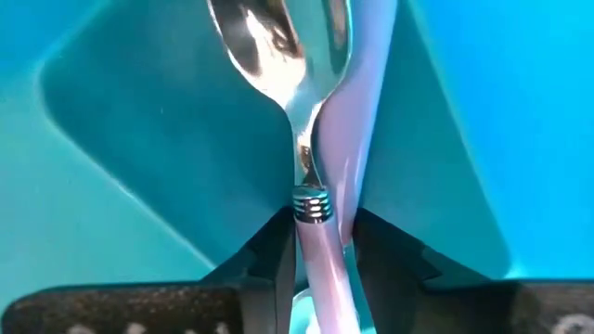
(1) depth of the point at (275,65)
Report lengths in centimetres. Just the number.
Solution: 8.4
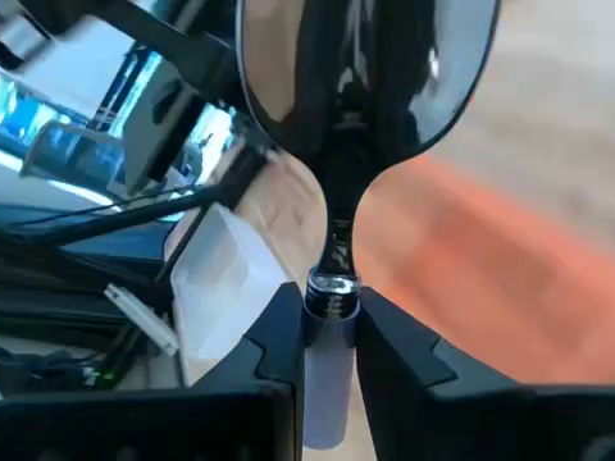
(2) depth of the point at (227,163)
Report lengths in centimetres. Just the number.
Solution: 73.7
